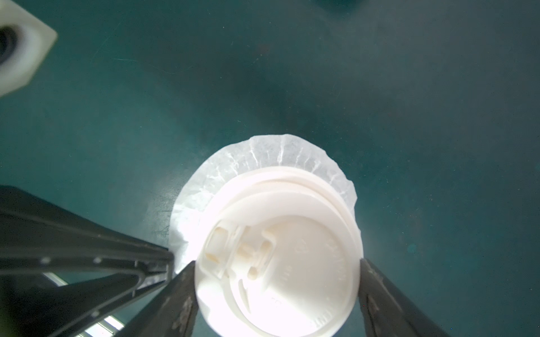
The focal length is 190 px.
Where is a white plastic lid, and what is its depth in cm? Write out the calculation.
Position in the image: (278, 269)
Edges: (201, 251), (362, 251)
Size in the image = 362 - 201 = 161 px
Actual size: about 8.2 cm
Depth = focal length * actual size / size in the image = 190 * 8.2 / 161 = 9.7 cm
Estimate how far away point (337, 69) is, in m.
0.27
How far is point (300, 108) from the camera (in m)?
0.27
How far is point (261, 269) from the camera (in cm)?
9.0
